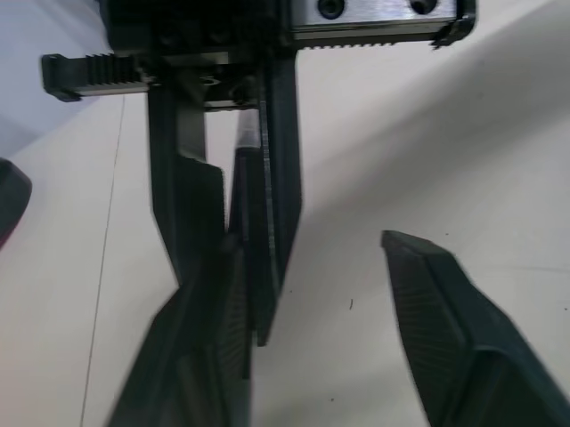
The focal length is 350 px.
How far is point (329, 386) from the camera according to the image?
156 millimetres

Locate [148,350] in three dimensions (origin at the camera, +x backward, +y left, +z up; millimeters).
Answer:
(-66, 26, -26)

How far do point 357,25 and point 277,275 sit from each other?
2.50 inches

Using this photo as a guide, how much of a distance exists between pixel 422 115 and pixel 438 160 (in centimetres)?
4.0

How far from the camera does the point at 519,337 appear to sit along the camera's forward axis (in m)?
0.062

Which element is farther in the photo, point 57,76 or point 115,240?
point 115,240

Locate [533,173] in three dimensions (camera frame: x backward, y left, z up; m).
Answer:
(-0.171, -0.122, 0.021)

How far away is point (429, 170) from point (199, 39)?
0.504ft

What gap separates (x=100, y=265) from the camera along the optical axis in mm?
292

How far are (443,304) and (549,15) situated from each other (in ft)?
0.841

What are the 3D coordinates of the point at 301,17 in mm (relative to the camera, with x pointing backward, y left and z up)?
(-84, -4, 47)

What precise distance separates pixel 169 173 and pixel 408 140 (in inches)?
6.67

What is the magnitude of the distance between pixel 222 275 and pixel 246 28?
0.197 feet

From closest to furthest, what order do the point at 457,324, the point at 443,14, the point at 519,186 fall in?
the point at 457,324 < the point at 443,14 < the point at 519,186

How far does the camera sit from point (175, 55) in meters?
0.088

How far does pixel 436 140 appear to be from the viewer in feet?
0.682

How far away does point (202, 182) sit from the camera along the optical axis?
0.102 metres

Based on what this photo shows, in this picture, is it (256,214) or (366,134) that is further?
(366,134)

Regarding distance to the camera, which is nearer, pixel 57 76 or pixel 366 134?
pixel 57 76

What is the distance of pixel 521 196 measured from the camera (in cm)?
16.8

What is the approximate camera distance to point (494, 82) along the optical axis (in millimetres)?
213

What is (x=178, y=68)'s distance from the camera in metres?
0.096

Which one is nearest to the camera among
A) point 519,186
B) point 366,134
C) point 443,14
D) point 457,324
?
point 457,324
